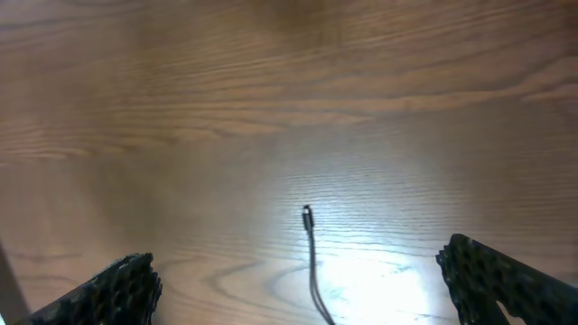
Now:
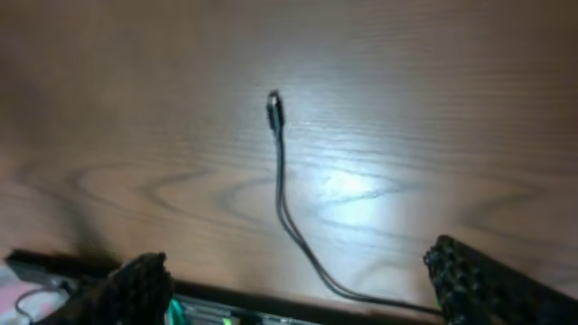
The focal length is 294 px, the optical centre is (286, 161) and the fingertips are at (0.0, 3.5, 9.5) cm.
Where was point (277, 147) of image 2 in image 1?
[309, 242]
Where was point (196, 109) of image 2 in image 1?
[254, 217]
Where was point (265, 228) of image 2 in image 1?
[302, 311]
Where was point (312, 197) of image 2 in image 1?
[336, 280]
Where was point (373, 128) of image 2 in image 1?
[373, 226]
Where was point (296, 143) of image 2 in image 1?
[322, 239]
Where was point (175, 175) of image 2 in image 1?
[235, 266]
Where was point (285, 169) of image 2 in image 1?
[316, 258]
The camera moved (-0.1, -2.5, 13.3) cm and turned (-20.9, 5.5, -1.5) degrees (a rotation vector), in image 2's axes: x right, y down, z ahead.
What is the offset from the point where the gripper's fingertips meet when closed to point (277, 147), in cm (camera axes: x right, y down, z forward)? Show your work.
In image 1: (309, 242)
Lens distortion: small
With the camera's turn undone = (309, 242) rotated by (20.9, -5.5, 1.5) degrees = (279, 133)
Parallax in y = 133 - 147 = -14 px
Pixels from centre = 133 - 161 = -28 px
Depth = (focal length × move down - pixels from centre × move ahead) / parallax = (294 × (-2.5) - (-28) × 13.3) / (-14) = (-735 - (-372.4)) / (-14) = -362.6 / (-14) = 25.9 cm
Right of the camera = (x - centre x) × depth / focal length = (277 - 286) × 25.9 / 294 = -0.8 cm
Down from the camera = (y - centre y) × depth / focal length = (147 - 161) × 25.9 / 294 = -1.2 cm
Offset = (right, down, depth) - fingertips = (-0.8, -1.2, 25.9) - (0.0, 3.5, 9.5) = (-0.8, -4.7, 16.4) cm
Would closing now pinch that exact spot? no
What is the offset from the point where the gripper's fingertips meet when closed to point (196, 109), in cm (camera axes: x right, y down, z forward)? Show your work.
In image 1: (254, 217)
Lens distortion: small
With the camera's turn undone = (254, 217) rotated by (20.9, -5.5, 1.5) degrees = (225, 107)
Parallax in x = 225 - 196 = 29 px
Pixels from centre = 225 - 286 = -61 px
Depth = (focal length × move right - pixels from centre × move ahead) / parallax = (294 × (-0.1) - (-61) × 13.3) / 29 = (-29.4 - (-811.3)) / 29 = 781.9 / 29 = 27.0 cm
Right of the camera = (x - centre x) × depth / focal length = (196 - 286) × 27.0 / 294 = -8.3 cm
Down from the camera = (y - centre y) × depth / focal length = (109 - 161) × 27.0 / 294 = -4.8 cm
Offset = (right, down, depth) - fingertips = (-8.3, -4.8, 27.0) - (0.0, 3.5, 9.5) = (-8.3, -8.3, 17.5) cm
Would closing now pinch that exact spot? no
